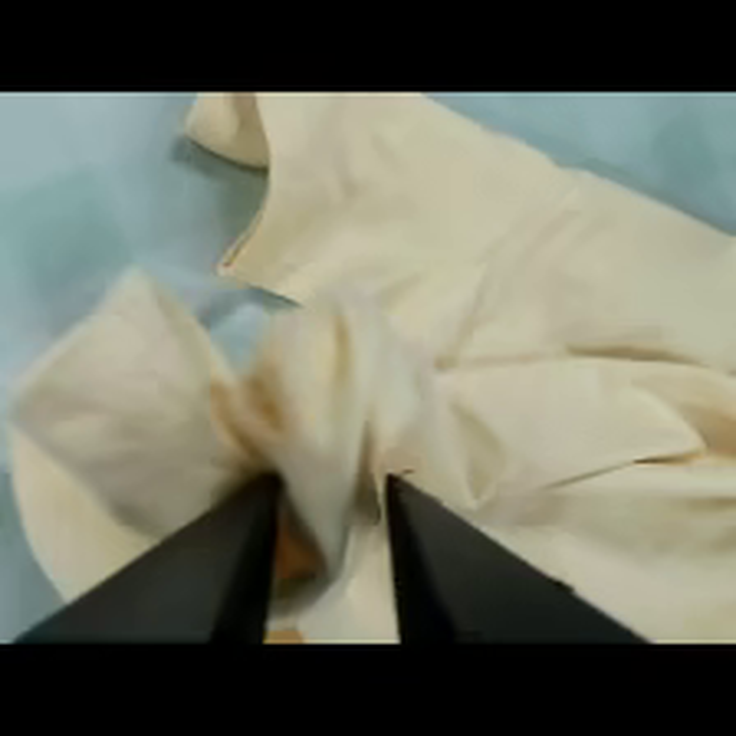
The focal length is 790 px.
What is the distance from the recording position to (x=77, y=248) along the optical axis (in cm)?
29.0

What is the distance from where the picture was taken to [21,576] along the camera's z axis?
10.89 inches

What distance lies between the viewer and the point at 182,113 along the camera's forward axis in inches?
12.16

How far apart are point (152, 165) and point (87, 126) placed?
27 mm

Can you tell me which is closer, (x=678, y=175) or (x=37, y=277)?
(x=37, y=277)

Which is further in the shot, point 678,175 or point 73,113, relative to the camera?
point 678,175

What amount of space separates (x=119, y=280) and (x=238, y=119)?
80mm

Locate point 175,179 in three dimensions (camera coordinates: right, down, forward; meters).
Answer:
(-0.065, -0.078, 0.307)

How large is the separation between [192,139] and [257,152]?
2.6 centimetres

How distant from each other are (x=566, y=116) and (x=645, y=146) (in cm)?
5.2

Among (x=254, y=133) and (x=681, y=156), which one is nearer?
(x=254, y=133)

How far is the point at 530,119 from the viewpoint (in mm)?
379

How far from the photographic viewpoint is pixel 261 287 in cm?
31.7

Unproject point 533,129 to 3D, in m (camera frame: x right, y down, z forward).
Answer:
(0.092, -0.121, 0.379)

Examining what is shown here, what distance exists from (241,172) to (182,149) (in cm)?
2.5

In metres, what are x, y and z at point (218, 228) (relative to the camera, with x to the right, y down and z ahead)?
(-0.049, -0.060, 0.313)

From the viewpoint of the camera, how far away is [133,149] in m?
0.300

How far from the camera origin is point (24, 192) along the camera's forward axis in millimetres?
284

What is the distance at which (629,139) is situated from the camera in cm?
40.5

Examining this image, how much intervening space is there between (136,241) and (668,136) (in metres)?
0.287

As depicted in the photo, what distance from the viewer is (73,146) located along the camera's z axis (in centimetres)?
29.1
